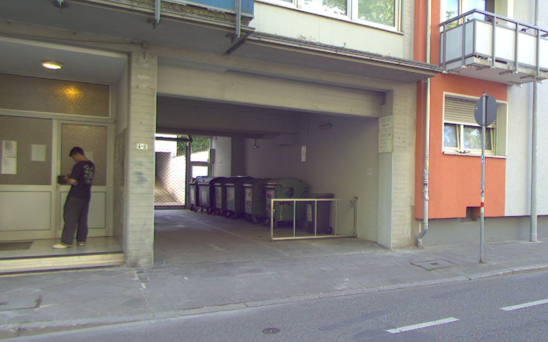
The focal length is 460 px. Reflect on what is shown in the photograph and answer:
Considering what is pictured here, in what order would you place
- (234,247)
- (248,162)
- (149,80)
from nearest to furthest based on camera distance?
(149,80) → (234,247) → (248,162)

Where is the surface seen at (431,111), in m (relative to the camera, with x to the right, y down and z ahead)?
(3.56, -1.29, 10.03)

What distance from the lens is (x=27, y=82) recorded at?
31.5 ft

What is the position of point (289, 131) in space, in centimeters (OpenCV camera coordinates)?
(53, -124, 1504)

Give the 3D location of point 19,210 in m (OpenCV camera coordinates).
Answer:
(-4.75, 0.72, 9.53)

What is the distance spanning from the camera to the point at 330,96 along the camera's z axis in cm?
987

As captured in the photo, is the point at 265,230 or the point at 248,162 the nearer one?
the point at 265,230

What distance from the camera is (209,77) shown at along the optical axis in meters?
8.92

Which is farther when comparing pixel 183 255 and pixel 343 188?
pixel 343 188

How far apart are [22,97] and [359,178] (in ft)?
23.6

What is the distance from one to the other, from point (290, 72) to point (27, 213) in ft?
18.5

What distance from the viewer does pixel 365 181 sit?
10969 millimetres

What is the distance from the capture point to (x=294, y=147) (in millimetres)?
14801

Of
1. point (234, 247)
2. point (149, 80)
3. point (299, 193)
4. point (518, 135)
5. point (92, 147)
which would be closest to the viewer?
point (149, 80)

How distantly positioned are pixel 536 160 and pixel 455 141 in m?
2.67

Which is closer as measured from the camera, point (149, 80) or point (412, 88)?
point (149, 80)

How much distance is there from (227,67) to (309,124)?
5239 millimetres

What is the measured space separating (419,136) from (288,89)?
306 cm

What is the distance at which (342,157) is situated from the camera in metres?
12.0

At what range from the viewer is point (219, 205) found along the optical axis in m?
17.6

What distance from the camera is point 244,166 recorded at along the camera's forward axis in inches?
761

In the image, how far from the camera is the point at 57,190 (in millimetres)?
9756

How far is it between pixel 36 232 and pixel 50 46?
12.2ft
